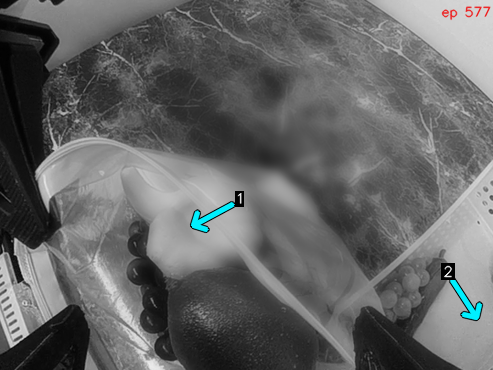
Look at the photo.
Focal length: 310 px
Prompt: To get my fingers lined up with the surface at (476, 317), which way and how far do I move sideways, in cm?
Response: right 30.6

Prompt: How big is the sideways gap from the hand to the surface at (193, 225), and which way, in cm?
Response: left 1.7

